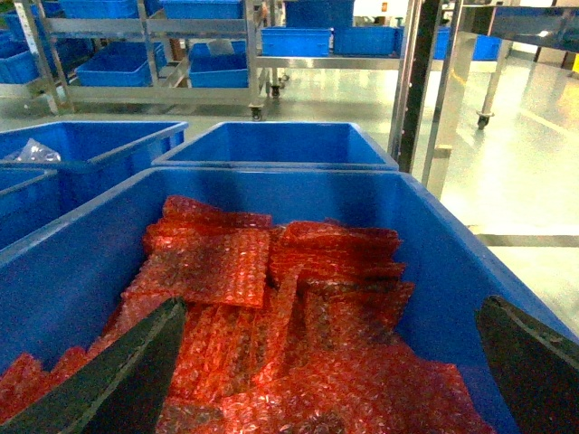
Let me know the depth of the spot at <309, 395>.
It's roughly 22.5 cm from the lens.
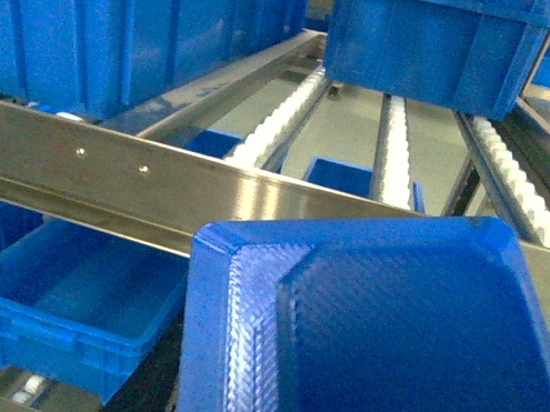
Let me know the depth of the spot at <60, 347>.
It's roughly 68.5 cm from the lens.
